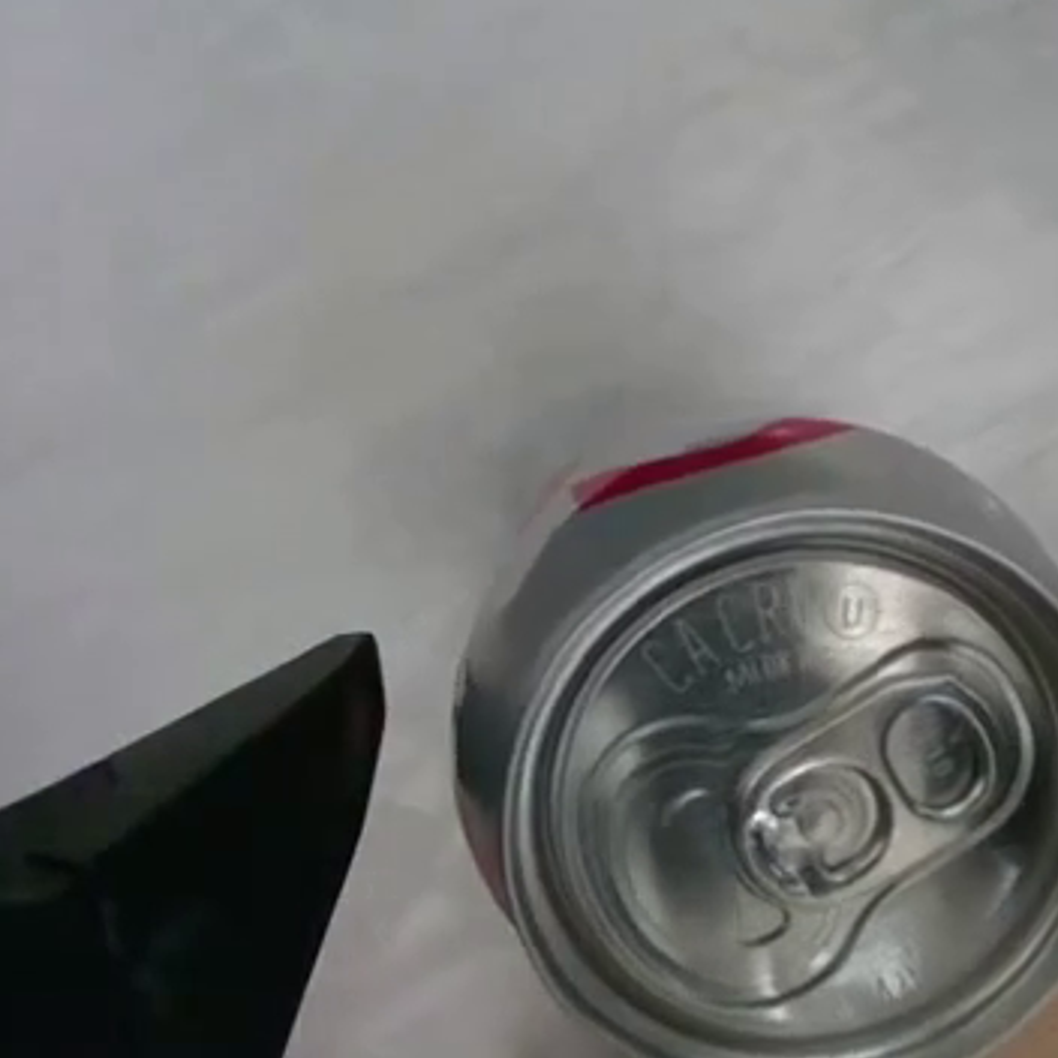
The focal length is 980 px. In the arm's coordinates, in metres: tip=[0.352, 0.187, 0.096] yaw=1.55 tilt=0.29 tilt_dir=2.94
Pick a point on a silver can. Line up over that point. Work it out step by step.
Silver can: pixel (795, 767)
Where the gripper would land: (723, 694)
Gap right in the picture ≈ 0.002 m
Gap up in the picture ≈ 0.000 m
Picture right, in the arm's axes = (cos(yaw), sin(yaw)) = (cos(1.55), sin(1.55)) = (0.021, 1.000)
Picture up, in the arm's axes = (-sin(yaw), cos(yaw)) = (-1.000, 0.021)
Move = gap right × picture right + gap up × picture up = 0.002 × (0.021, 1.000) + 0.000 × (-1.000, 0.021) = (0.000, 0.002) m
Target = tip + move = (0.352, 0.187) + (0.000, 0.002) = (0.352, 0.189) m
Length of the move = √(0.000² + 0.002²) = 0.002 m
Already lined up (within 0.02 m)? 0.002 < 0.02, so yes
